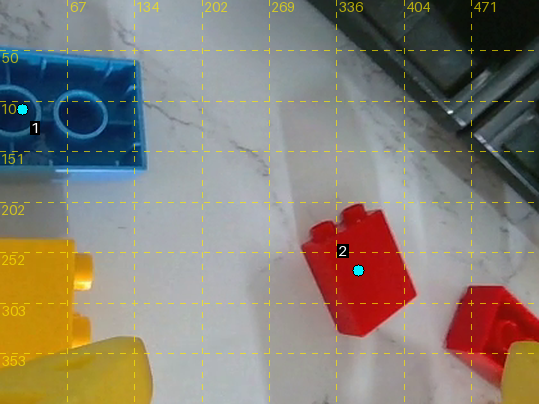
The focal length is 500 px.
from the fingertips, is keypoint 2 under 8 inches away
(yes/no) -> Yes.
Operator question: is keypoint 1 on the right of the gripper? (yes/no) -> No.
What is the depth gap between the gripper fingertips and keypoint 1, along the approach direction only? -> 2.2 inches in the pointing direction.
